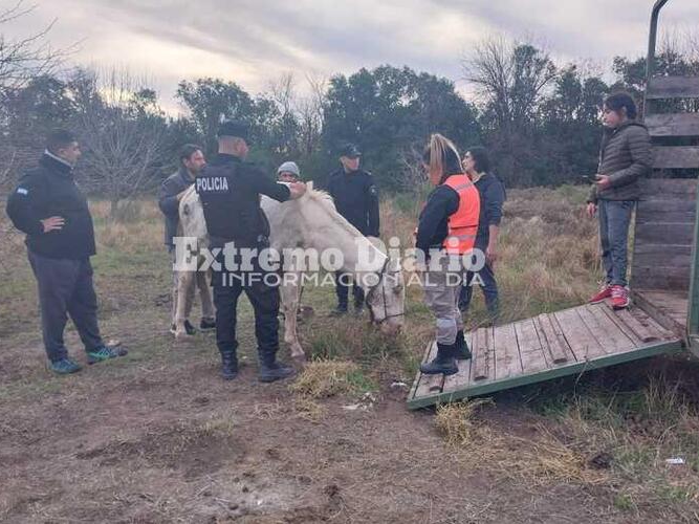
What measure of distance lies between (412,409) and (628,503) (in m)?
1.64

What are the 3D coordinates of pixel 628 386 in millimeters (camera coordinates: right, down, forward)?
(2356, 1050, 4996)

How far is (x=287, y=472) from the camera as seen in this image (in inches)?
141

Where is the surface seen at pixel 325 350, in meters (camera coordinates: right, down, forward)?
(-0.24, 0.87, 5.73)

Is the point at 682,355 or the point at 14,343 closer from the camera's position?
the point at 682,355

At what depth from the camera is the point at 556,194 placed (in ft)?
63.3

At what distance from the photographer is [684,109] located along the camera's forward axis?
813 cm

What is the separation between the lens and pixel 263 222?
17.5 feet

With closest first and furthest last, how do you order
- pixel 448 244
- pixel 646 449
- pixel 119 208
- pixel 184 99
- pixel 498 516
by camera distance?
1. pixel 498 516
2. pixel 646 449
3. pixel 448 244
4. pixel 119 208
5. pixel 184 99

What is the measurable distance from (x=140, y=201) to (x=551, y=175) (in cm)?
1816

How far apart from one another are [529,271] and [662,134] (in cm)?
361

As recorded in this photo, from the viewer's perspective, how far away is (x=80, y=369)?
217 inches

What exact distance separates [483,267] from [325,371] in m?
2.52

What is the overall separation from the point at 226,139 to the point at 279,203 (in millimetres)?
1351

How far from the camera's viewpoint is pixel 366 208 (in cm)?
734

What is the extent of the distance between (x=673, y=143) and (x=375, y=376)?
3724 millimetres

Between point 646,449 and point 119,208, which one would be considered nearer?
point 646,449

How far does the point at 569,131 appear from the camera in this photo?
92.2 feet

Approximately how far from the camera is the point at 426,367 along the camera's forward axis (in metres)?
4.89

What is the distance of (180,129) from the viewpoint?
97.6ft

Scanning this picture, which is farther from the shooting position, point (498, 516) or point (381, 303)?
point (381, 303)

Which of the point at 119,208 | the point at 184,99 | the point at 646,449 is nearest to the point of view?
the point at 646,449

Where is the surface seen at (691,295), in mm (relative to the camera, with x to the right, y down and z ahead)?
(2210, 214, 3838)
